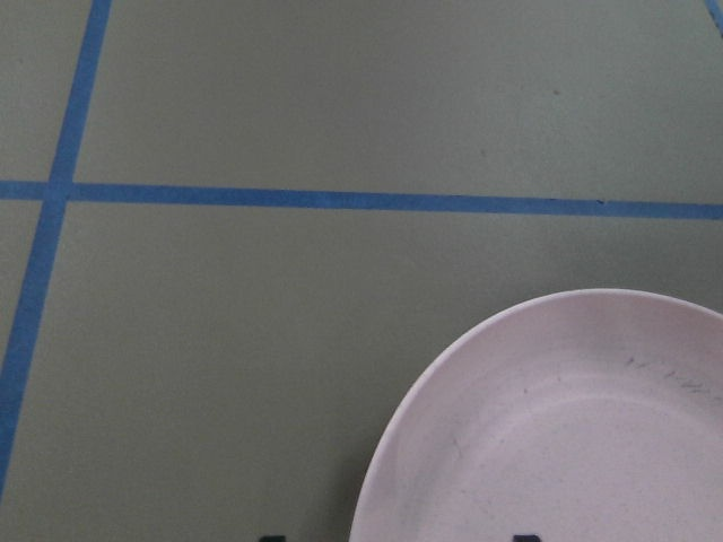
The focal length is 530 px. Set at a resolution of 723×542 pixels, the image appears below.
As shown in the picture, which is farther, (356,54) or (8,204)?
(356,54)

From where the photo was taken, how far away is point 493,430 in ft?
0.678

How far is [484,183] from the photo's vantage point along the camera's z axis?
27.1cm

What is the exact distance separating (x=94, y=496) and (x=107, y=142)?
0.157m

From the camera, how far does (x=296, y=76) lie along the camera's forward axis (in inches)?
11.21

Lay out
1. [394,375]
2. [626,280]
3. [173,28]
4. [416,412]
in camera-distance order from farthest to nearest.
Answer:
[173,28]
[626,280]
[394,375]
[416,412]

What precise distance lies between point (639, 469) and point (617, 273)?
93 mm

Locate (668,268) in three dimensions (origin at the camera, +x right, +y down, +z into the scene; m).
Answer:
(0.154, -0.003, 0.264)

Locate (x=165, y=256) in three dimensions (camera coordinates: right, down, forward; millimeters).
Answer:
(-86, -8, 229)

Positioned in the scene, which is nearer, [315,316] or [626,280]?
[315,316]

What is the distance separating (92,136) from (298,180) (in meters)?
0.100

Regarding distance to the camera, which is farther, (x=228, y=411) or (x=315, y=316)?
(x=315, y=316)

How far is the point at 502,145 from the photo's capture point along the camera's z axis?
28.4 centimetres

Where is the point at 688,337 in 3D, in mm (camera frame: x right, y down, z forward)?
(136, 26, 219)

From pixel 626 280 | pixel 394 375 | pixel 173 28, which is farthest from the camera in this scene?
pixel 173 28

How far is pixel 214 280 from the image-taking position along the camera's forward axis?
227 millimetres

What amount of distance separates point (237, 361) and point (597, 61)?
0.281m

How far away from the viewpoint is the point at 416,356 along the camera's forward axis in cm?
22.6

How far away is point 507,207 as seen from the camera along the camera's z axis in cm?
26.6

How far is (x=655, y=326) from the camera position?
0.717 feet

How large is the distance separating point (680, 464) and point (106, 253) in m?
0.256

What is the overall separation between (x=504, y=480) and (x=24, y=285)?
20.7 cm

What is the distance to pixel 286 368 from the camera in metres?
0.215
